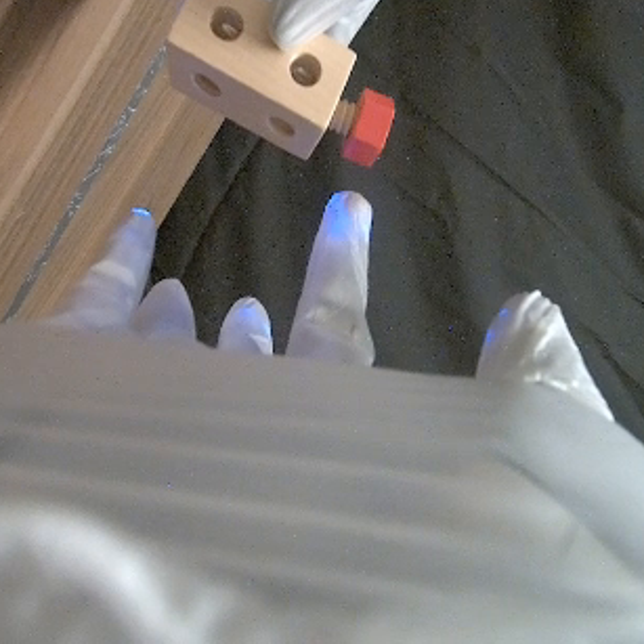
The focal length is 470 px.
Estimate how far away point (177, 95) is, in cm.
43.8
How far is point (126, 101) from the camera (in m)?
0.359
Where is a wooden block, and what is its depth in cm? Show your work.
Position in the image: (263, 61)
Opposite edges: (177, 18), (334, 111)
Span in pixels = √((334 − 177)² + (111 − 18)²) = 182 px
Physical span ≈ 5.8 cm
Distance = focal length × physical span / span in pixels = 470 × 5.8 / 182 = 15.0 cm
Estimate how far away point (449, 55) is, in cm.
63.3
